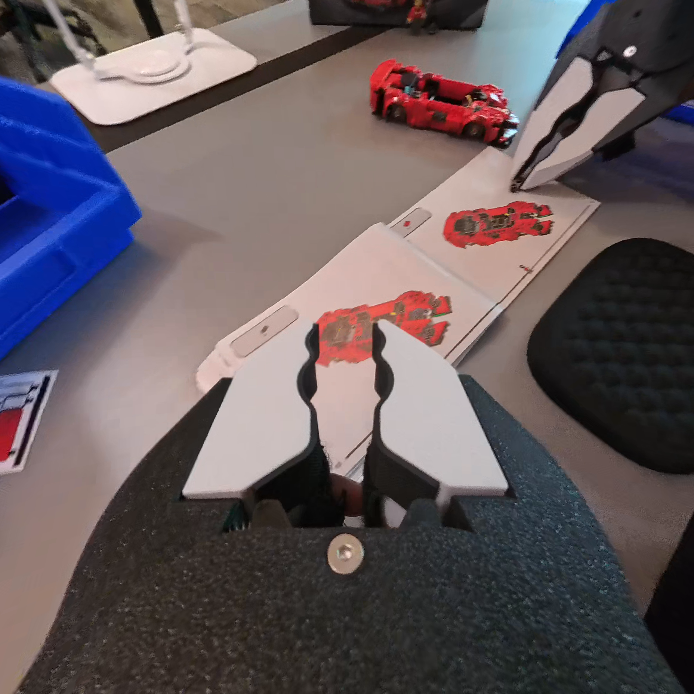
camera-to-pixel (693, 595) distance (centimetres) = 15
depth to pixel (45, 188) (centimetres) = 25
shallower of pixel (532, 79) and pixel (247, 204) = pixel (247, 204)
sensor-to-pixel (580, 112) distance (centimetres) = 27
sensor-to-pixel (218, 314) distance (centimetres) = 24
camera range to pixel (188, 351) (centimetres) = 22
